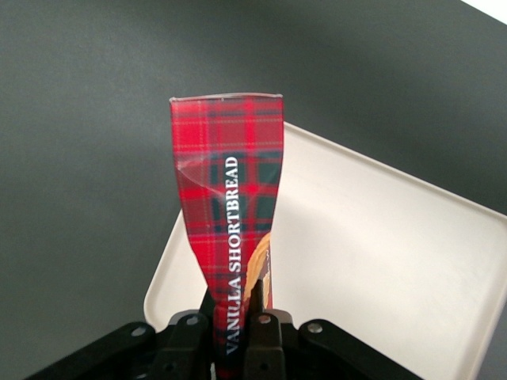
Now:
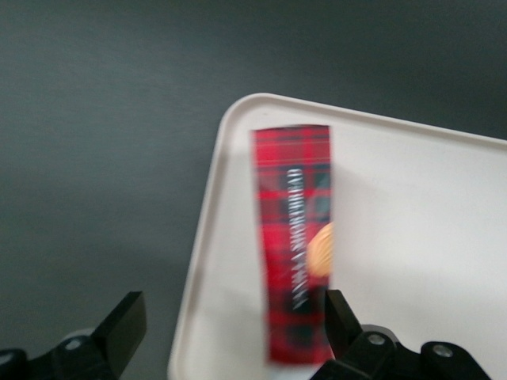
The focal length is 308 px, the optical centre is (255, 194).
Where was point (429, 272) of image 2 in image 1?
[345, 257]
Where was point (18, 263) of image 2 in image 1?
[34, 202]
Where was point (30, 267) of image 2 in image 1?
[43, 207]
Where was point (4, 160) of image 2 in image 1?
[36, 118]
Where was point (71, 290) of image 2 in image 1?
[75, 231]
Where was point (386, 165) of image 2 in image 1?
[329, 176]
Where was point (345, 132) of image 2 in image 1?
[305, 148]
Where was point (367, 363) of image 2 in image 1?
on the gripper
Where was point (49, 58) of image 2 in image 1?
[88, 46]
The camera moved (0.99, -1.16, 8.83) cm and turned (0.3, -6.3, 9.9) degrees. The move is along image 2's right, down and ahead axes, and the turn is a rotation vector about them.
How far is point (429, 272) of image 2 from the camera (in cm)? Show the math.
Match in image 1: (345, 257)
Lens distortion: small
Without the rotation = (345, 257) rotated by (-0.3, 6.3, -9.9) degrees = (393, 241)
Parallax in x = 393 − 429 = -36 px
Pixels from centre = 393 − 255 = 138 px
Depth = (focal length × move right − pixels from centre × move ahead) / parallax = (308 × 0.99 − 138 × 8.83) / (-36) = (304.92 − 1218.54) / (-36) = -913.62 / (-36) = 25.4 cm
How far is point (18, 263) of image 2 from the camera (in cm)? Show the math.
Match in image 1: (34, 202)
Lens distortion: small
Without the rotation = (34, 202) rotated by (-0.3, 6.3, -9.9) degrees = (86, 236)
Parallax in x = 86 − 18 = 68 px
Pixels from centre = 86 − 255 = -169 px
Depth = (focal length × move right − pixels from centre × move ahead) / parallax = (308 × 0.99 − (-169) × 8.83) / 68 = (304.92 − (-1492.27)) / 68 = 1797.19 / 68 = 26.4 cm
